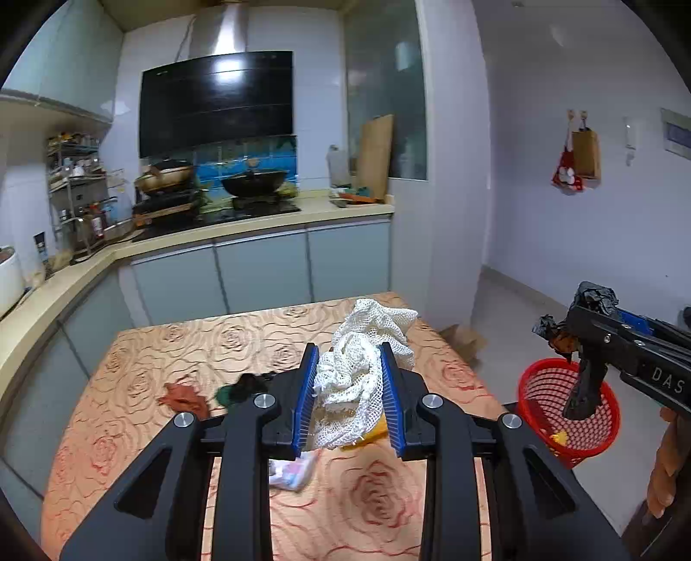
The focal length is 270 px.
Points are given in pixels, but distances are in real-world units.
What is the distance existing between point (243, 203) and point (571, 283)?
2236 millimetres

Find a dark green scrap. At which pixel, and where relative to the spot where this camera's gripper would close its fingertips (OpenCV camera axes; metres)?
(226, 395), offset (-0.135, 0.089, 0.134)

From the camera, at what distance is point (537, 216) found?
1.649 metres

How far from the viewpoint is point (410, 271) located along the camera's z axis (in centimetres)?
110.0

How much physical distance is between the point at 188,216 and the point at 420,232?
998 mm

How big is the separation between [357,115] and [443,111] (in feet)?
2.154

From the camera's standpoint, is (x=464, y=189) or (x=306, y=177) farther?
(x=306, y=177)

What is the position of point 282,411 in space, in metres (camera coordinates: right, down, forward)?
(-0.019, 0.038, 0.073)

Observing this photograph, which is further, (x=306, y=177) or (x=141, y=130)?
(x=306, y=177)

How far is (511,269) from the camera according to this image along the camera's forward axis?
204.1 centimetres

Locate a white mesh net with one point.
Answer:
(361, 367)

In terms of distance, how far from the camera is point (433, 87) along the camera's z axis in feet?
2.257

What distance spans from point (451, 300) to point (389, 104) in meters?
0.913

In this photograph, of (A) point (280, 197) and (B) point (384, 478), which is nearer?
(B) point (384, 478)

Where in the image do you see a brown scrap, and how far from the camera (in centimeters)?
(184,397), 24.0 centimeters

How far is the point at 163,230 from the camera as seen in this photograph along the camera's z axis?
90.5cm

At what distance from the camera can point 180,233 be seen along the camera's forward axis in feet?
2.758

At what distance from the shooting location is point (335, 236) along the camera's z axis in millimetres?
1074

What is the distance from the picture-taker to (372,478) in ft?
0.718

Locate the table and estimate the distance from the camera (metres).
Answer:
(143, 432), 0.239 metres

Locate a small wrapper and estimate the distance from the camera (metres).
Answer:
[294, 471], 0.203 metres

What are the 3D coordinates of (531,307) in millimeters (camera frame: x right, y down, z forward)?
(1474, 165, 1728)
